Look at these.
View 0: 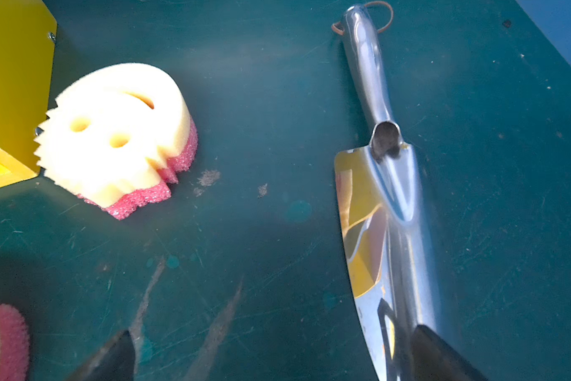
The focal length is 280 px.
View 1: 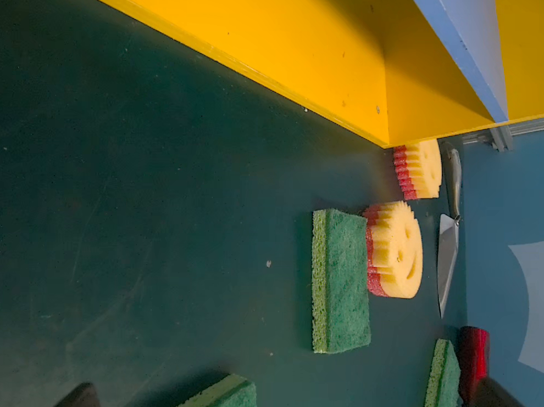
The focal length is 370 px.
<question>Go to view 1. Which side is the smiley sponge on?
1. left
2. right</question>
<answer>2</answer>
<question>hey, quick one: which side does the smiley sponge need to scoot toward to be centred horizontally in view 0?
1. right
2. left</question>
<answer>1</answer>
